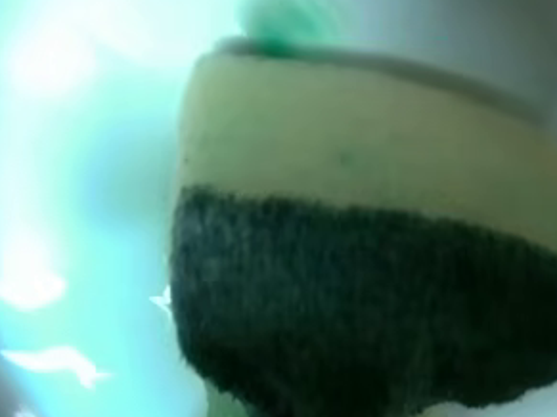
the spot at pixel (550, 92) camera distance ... 87 mm
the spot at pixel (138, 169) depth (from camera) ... 82 mm
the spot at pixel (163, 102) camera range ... 79 mm
